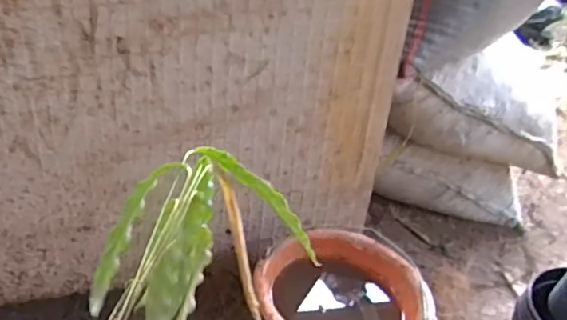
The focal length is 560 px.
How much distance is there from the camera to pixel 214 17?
78.6cm

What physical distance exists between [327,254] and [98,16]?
0.52 m

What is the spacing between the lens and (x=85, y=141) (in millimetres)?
806

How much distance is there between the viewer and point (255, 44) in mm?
833

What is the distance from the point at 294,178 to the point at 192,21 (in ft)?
1.05

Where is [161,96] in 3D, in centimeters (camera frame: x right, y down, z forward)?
(-18.5, -9.6, 82.5)

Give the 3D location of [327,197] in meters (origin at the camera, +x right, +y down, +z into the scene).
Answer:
(0.066, 0.065, 1.006)

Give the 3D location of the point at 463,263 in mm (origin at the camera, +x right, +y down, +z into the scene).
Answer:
(325, 198, 1158)

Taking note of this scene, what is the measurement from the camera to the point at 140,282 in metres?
0.33

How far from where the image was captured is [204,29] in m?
0.79

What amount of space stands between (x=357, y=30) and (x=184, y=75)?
265mm

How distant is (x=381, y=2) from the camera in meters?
0.87

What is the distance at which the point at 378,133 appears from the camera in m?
0.98

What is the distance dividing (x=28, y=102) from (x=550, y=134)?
92.2cm

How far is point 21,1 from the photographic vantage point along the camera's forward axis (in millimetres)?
672

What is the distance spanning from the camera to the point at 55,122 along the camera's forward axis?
0.77 metres
